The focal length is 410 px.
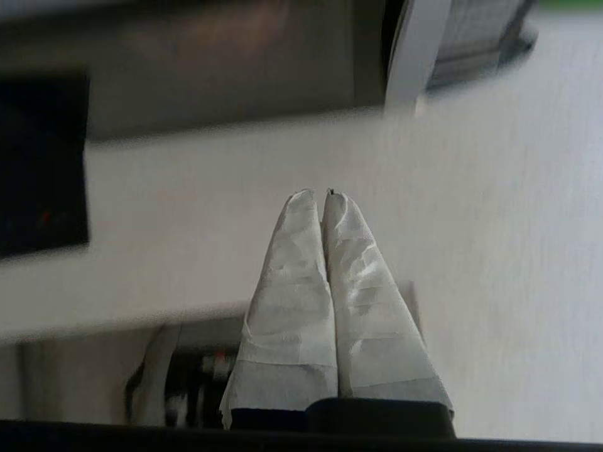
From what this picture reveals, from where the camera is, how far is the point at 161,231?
1.650 ft

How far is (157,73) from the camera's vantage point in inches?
13.37

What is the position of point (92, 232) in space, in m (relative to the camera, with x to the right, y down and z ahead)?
(-0.275, 0.009, 0.515)

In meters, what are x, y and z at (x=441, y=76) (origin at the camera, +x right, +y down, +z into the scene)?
(0.151, -0.163, 0.446)

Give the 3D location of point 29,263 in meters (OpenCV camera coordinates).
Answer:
(-0.366, 0.051, 0.521)

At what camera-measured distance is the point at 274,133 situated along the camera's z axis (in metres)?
0.501

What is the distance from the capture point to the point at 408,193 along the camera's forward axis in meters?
0.471

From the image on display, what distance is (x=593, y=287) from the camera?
0.440 meters

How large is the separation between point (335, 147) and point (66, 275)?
0.384m

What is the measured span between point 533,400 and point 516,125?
299 millimetres

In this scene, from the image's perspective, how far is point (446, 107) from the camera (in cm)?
47.9

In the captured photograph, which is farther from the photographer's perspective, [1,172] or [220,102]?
[1,172]

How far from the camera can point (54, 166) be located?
1.753ft

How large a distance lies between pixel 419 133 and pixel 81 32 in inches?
14.06

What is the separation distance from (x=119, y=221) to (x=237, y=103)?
226 millimetres

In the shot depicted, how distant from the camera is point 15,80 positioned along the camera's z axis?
320 millimetres

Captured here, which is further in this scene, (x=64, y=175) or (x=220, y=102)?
(x=64, y=175)

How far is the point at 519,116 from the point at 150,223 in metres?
0.455

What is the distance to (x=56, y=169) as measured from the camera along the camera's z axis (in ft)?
1.749

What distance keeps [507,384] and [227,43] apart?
43.8cm
